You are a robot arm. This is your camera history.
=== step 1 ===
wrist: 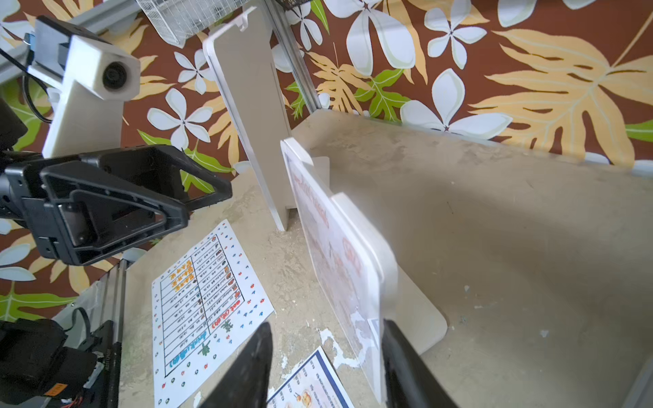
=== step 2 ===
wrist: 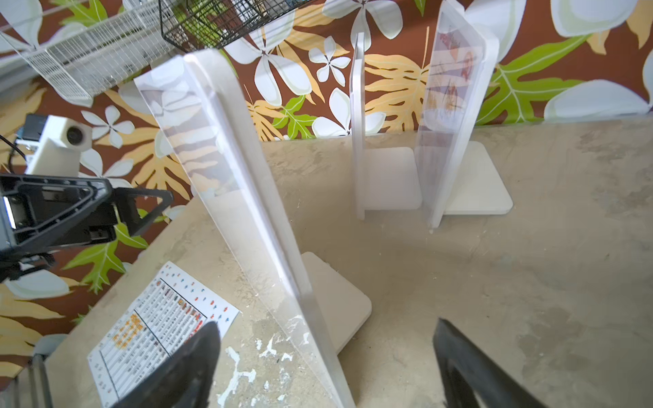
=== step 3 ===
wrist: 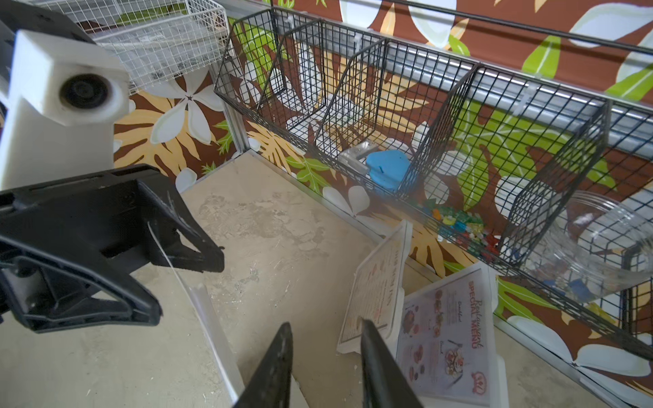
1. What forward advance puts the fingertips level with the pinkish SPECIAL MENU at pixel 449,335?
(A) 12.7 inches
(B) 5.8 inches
(B)
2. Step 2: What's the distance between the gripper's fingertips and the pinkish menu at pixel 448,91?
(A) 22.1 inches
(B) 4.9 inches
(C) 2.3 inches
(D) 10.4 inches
(D)
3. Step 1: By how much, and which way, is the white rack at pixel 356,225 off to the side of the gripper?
0.6 inches right.
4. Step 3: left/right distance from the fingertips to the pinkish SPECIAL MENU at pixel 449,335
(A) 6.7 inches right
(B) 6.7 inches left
(A)
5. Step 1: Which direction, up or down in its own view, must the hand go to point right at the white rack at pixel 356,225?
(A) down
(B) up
(B)
